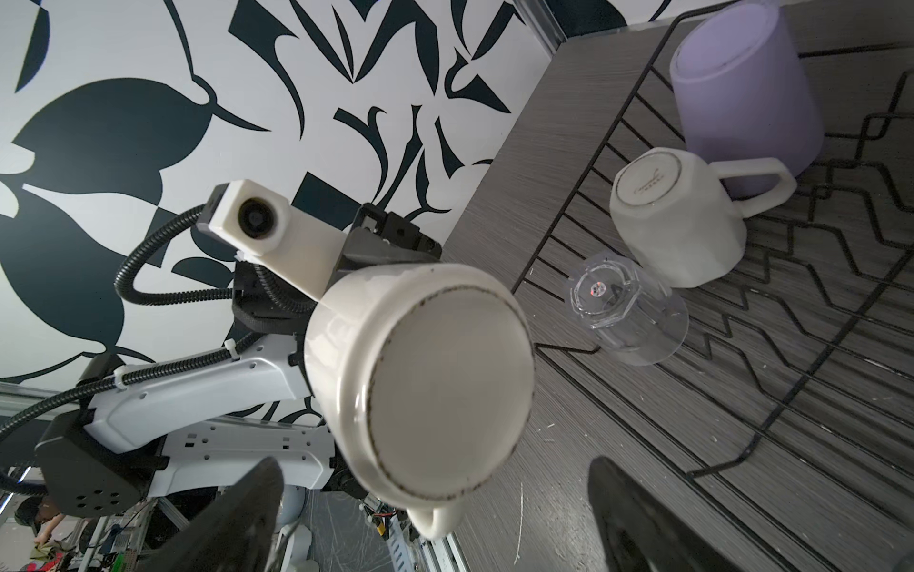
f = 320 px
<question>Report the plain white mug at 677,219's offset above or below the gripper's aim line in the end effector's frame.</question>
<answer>2.5 centimetres up.</answer>
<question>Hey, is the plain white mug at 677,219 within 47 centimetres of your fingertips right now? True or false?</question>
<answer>True.</answer>
